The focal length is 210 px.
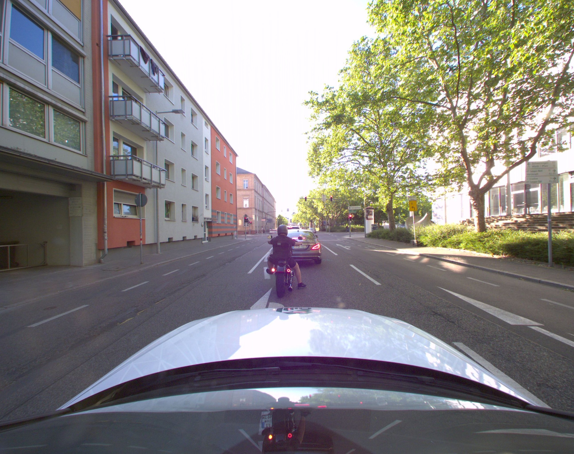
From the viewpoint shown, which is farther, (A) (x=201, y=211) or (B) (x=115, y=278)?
(A) (x=201, y=211)

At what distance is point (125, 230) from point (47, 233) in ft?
8.51

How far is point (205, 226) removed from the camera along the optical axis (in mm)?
21667

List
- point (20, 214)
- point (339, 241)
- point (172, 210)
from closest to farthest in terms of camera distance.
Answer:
point (20, 214)
point (172, 210)
point (339, 241)

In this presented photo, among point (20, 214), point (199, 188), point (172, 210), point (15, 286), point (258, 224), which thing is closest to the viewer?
point (15, 286)

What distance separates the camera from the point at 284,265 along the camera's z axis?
5079 millimetres

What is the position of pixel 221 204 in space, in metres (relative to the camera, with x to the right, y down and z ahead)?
(-8.16, -2.49, 25.19)

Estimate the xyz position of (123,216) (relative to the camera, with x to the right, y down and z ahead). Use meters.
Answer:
(-8.73, -0.49, 11.18)

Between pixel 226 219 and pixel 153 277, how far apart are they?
804 inches

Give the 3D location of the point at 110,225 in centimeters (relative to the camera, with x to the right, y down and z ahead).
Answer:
(-837, -2, 996)

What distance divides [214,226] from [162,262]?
13.1m

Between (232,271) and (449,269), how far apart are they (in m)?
7.78

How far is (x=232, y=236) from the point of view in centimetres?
3006

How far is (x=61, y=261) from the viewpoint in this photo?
9049mm

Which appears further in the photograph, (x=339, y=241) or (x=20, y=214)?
(x=339, y=241)

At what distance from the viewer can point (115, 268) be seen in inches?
342

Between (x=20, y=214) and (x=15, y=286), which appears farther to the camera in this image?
(x=20, y=214)

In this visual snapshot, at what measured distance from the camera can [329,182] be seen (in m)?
23.9

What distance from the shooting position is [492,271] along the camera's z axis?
24.1 feet

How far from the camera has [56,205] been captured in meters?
9.06

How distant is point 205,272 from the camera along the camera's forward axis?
7757 millimetres

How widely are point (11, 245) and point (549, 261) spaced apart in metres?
20.0

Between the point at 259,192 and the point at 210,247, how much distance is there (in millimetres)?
41004
